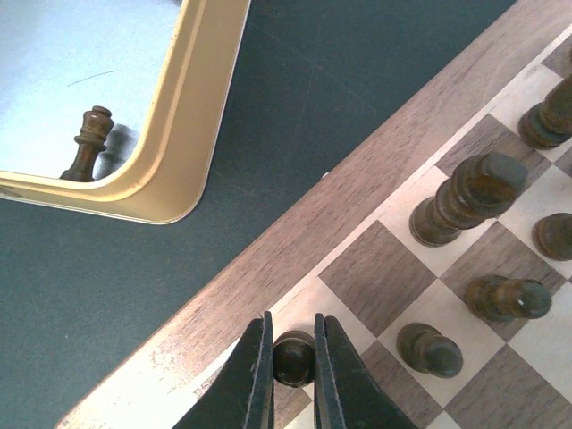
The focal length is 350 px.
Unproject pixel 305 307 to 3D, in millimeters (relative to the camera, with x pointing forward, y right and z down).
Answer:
(126, 8, 33)

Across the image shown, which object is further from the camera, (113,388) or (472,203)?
(113,388)

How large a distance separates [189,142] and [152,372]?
0.088m

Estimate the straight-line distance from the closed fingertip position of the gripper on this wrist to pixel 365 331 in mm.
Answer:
38

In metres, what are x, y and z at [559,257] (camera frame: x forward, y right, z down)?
(0.116, 0.093, 0.014)

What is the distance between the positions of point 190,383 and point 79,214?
101 mm

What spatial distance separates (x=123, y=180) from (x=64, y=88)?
0.380 feet

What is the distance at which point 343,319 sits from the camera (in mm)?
123

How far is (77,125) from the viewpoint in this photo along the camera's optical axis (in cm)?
18.1

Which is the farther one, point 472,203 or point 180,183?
point 180,183

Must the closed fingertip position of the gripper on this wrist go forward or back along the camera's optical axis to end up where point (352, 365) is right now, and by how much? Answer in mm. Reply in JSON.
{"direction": "back", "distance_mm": 31}

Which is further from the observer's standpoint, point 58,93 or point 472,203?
point 58,93

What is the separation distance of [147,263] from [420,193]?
0.122m

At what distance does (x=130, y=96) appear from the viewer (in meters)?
0.182

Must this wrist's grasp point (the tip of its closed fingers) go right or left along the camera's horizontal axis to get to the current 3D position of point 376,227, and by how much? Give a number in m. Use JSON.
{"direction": "right", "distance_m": 0.032}

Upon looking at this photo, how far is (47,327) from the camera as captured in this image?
0.522 ft

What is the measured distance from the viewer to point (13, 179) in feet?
0.377

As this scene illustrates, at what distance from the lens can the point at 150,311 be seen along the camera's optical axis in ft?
0.512

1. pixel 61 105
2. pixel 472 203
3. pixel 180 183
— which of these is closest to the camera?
pixel 472 203

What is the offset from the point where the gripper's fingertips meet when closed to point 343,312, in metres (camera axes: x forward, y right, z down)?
(0.029, 0.019, 0.001)

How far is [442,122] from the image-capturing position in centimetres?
13.6

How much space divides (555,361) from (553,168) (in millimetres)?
67

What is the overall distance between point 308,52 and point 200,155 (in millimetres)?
79

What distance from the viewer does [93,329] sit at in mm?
157

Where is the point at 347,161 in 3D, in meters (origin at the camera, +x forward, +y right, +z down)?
(0.137, 0.025, -0.021)

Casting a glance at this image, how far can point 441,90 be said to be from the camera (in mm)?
139

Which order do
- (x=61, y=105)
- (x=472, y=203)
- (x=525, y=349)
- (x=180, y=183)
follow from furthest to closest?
1. (x=61, y=105)
2. (x=180, y=183)
3. (x=525, y=349)
4. (x=472, y=203)
